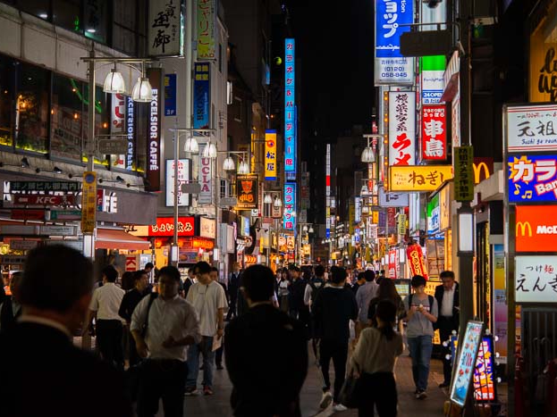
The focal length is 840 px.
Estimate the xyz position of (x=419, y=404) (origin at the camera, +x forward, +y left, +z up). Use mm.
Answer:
(13581, -2299, -3186)

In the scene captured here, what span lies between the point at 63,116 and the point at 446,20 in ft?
41.1

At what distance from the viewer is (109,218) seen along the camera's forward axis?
29.7 m

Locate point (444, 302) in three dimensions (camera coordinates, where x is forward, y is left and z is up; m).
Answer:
(15.93, -3.18, -1.79)

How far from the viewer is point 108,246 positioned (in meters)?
25.3

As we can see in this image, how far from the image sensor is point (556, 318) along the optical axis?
1096 centimetres

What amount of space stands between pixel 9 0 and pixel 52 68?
2.66 metres

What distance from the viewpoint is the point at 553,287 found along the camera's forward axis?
11478 millimetres

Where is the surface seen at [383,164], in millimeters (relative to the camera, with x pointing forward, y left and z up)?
(40079, -5020, 2102)

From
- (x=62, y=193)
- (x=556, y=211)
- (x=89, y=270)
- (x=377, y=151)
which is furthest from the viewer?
(x=377, y=151)

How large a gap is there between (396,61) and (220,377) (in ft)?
54.5

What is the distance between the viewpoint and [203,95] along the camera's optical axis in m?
41.6

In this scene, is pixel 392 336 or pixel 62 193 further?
pixel 62 193

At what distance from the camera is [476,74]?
803 inches

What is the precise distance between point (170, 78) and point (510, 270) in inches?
1285

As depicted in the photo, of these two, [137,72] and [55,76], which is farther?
[137,72]

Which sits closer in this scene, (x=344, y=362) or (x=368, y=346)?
(x=368, y=346)

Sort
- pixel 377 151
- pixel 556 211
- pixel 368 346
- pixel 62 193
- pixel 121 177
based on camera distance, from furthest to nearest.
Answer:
pixel 377 151 → pixel 121 177 → pixel 62 193 → pixel 556 211 → pixel 368 346

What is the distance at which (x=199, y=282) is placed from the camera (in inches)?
576

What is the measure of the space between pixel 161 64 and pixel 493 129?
22180 mm

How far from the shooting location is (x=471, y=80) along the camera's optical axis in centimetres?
2038

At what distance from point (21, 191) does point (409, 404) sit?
38.4 feet

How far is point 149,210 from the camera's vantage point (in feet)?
107
